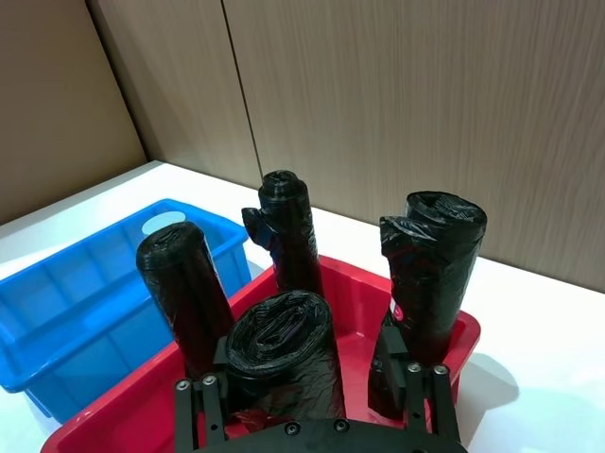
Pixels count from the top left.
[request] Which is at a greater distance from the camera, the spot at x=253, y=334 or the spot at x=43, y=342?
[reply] spot at x=43, y=342
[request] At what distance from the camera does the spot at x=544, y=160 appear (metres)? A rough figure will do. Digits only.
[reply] 0.33
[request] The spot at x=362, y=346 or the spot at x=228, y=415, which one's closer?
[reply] spot at x=228, y=415
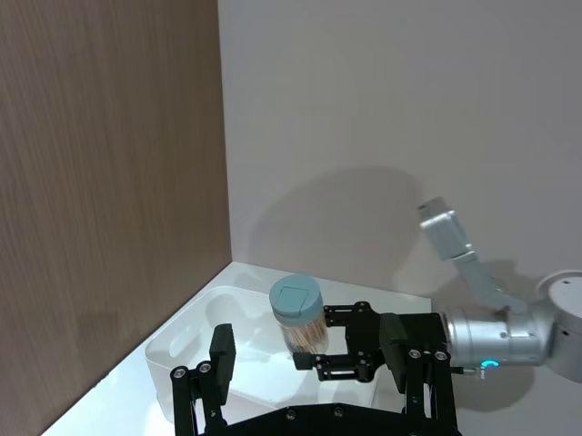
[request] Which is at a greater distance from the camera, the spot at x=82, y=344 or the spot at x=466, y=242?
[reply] spot at x=82, y=344
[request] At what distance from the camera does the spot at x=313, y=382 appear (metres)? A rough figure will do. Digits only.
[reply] 0.57
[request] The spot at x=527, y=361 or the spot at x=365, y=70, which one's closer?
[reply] spot at x=527, y=361
